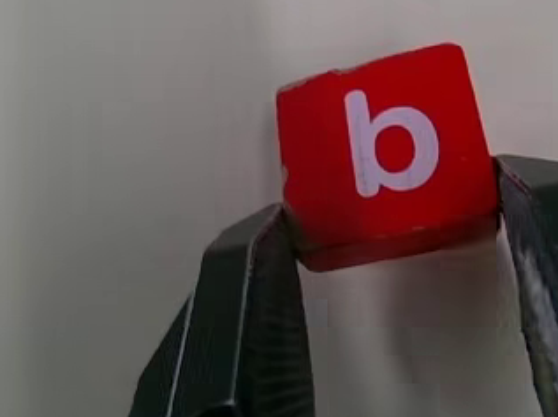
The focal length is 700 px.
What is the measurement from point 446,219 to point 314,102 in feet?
0.091

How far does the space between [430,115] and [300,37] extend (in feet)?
0.085

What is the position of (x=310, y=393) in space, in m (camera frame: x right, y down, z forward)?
(0.005, 0.026, 0.100)

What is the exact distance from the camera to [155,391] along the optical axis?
2.73 inches

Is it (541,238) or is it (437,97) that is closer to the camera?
(541,238)

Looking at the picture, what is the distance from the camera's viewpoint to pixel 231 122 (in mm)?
109

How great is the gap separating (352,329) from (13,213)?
6.1 cm

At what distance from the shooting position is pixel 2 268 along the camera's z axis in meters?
0.116

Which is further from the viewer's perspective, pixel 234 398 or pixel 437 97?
pixel 437 97

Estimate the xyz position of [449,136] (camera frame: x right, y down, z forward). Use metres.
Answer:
(0.025, -0.011, 0.101)

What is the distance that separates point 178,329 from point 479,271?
4.7cm

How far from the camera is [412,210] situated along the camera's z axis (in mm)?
100

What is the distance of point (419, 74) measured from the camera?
0.105 m

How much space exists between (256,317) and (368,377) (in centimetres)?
2.8

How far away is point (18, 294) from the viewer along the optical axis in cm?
11.4

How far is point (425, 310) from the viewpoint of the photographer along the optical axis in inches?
3.91

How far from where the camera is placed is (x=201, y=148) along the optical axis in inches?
4.27

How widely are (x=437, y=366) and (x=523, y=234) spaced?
0.024m

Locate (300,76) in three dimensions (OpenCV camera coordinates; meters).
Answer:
(0.003, -0.021, 0.110)

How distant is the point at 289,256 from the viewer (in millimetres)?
105
